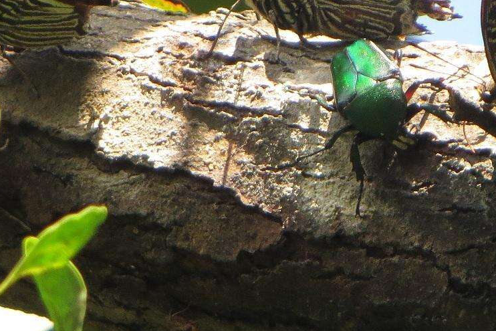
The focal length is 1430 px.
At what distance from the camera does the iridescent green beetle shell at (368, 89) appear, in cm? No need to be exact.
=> ~30 centimeters
